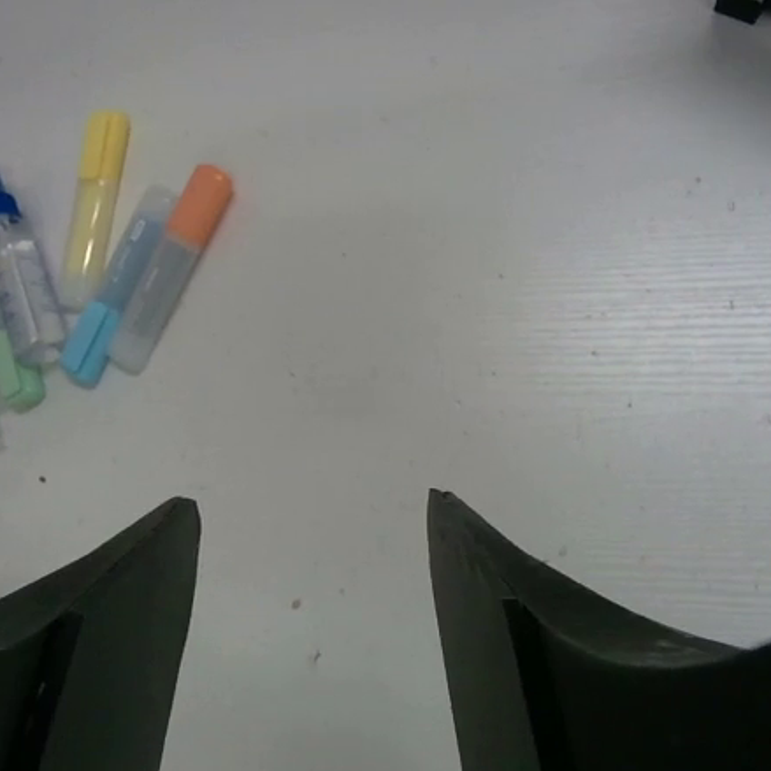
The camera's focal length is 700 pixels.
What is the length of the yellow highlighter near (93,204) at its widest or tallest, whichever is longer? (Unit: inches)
4.6in
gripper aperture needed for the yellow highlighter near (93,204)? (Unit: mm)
24mm
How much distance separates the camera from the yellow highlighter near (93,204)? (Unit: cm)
39.8cm
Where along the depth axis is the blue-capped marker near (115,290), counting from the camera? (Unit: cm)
38.5cm
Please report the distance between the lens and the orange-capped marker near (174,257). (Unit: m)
0.388m
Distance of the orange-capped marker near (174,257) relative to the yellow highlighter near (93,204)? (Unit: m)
0.060m
